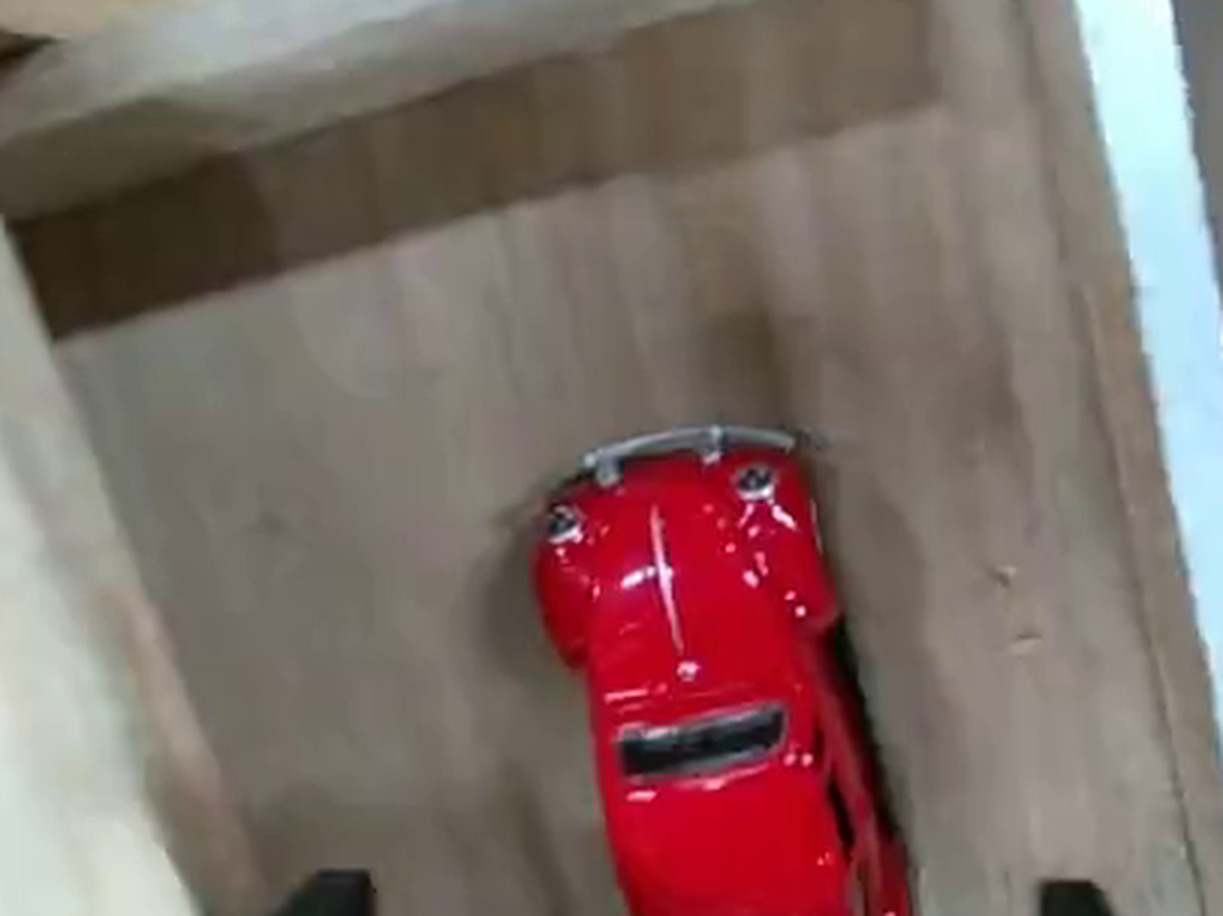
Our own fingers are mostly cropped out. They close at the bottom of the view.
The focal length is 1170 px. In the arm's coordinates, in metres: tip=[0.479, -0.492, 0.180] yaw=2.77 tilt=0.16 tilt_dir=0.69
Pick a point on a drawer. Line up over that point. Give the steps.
Drawer: at (1128, 293)
Spot straight below the gripper: (737, 796)
Error right in the picture ≈ 0.048 m
Error up in the picture ≈ 0.080 m
Picture right, in the arm's axes = (cos(yaw), sin(yaw)) = (cos(2.77), sin(2.77)) = (-0.932, 0.363)
Picture up, in the arm's axes = (-sin(yaw), cos(yaw)) = (-0.363, -0.932)
Move = error right × picture right + error up × picture up = 0.048 × (-0.932, 0.363) + 0.080 × (-0.363, -0.932) = (-0.074, -0.057) m
Goal = tip + move = (0.479, -0.492) + (-0.074, -0.057) = (0.405, -0.549) m
Length of the move = √((-0.074)² + (-0.057)²) = 0.093 m
Lined up already (within 0.02 m)? 0.093 ≥ 0.02, so no
